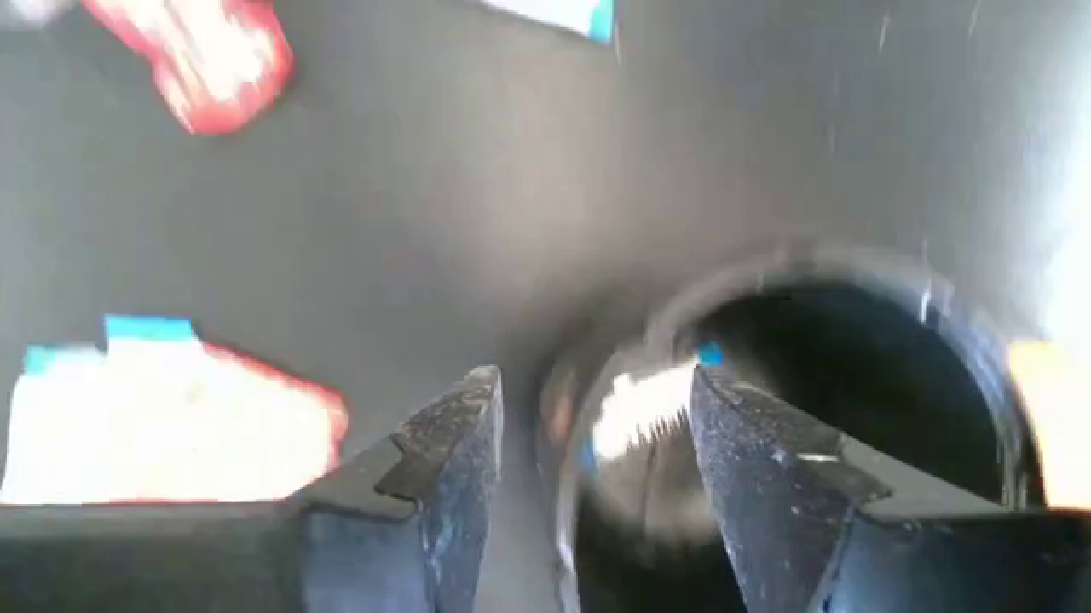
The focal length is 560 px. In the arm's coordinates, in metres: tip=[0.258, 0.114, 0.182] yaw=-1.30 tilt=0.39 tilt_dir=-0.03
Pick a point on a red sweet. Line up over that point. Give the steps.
Red sweet: at (213, 48)
Going straight down, the gripper lands at: (518, 343)
Error right in the picture ≈ -0.137 m
Error up in the picture ≈ 0.130 m
Picture right, in the arm's axes = (cos(yaw), sin(yaw)) = (cos(-1.30), sin(-1.30)) = (0.267, -0.964)
Picture up, in the arm's axes = (-sin(yaw), cos(yaw)) = (0.964, 0.267)
Move = error right * picture right + error up * picture up = -0.137 * (0.267, -0.964) + 0.130 * (0.964, 0.267) = (0.089, 0.167) m
New position = tip + move = (0.258, 0.114) + (0.089, 0.167) = (0.347, 0.281) m
Length of the move = sqrt(0.089^2 + 0.167^2) = 0.189 m
Lined up before moving (within 0.02 m)? 0.189 >= 0.02, so no
